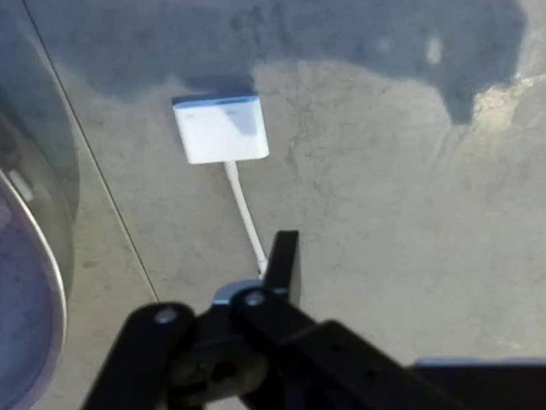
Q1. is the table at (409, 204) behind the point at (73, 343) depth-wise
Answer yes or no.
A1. No

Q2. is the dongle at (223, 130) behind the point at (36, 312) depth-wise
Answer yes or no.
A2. No

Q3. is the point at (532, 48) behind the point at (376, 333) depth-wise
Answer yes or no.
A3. No

